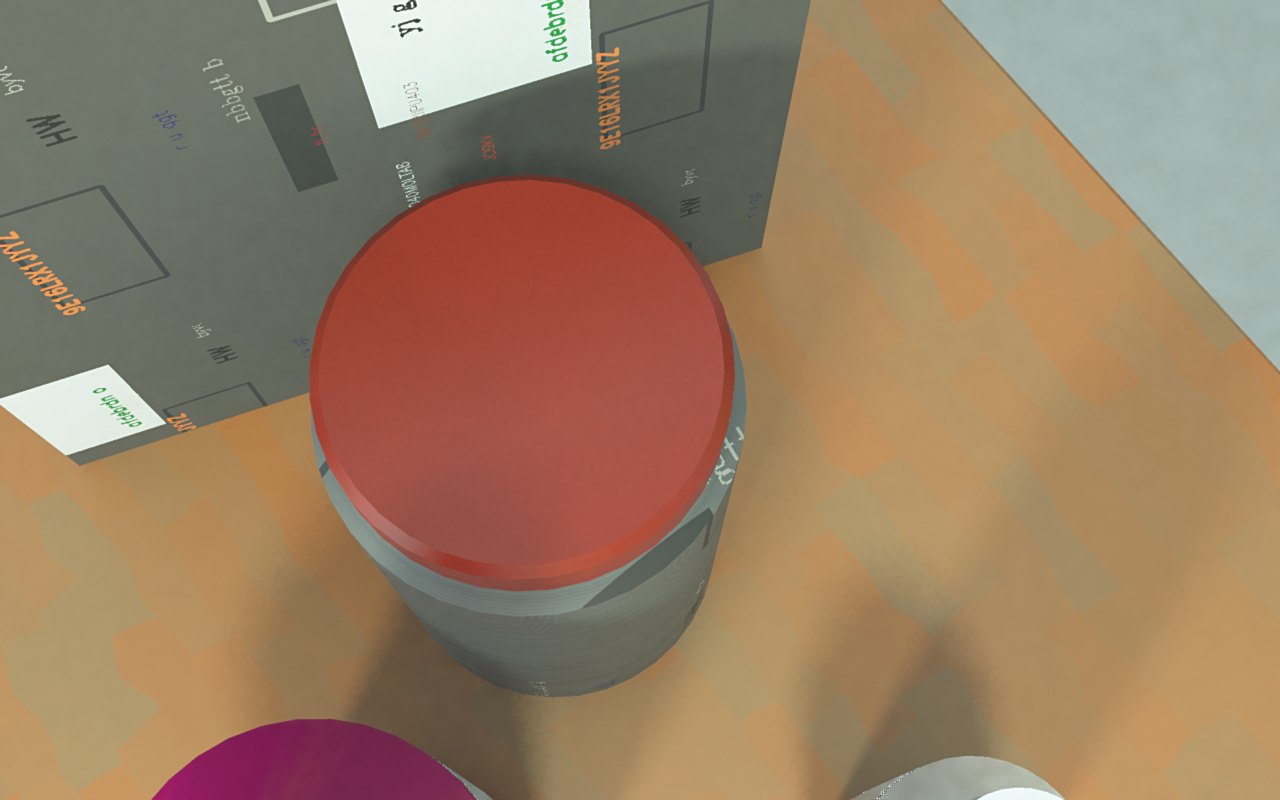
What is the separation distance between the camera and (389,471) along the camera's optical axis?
0.274 m

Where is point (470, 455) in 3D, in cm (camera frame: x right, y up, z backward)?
(-2.9, -0.9, -27.5)

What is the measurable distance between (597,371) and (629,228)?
27 millimetres

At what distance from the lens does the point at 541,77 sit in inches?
12.41

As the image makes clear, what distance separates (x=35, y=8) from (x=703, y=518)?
0.456 feet

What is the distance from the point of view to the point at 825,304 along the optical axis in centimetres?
44.2

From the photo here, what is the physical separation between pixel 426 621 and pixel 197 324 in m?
0.088

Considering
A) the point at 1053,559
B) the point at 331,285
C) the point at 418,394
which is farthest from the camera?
the point at 1053,559

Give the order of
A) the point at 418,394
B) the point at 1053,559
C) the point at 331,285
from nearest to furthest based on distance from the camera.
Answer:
the point at 418,394, the point at 331,285, the point at 1053,559

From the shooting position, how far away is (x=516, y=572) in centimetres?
27.0

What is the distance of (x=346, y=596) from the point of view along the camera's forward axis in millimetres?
418

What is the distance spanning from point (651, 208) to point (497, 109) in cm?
8.0

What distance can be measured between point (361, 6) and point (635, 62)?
0.224 ft

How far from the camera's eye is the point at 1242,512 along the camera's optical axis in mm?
426

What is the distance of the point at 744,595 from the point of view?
419 millimetres

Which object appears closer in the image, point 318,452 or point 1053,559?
point 318,452

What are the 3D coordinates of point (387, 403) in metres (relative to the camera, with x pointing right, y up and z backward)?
(-0.043, -0.001, -0.278)

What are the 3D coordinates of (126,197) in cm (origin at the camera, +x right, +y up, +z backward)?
(-9.7, 3.8, -30.5)

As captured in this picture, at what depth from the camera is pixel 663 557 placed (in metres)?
0.289

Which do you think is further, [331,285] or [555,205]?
[331,285]

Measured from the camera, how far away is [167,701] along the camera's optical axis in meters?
0.410

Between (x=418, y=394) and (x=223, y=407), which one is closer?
(x=418, y=394)

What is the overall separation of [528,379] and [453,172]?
0.258 ft
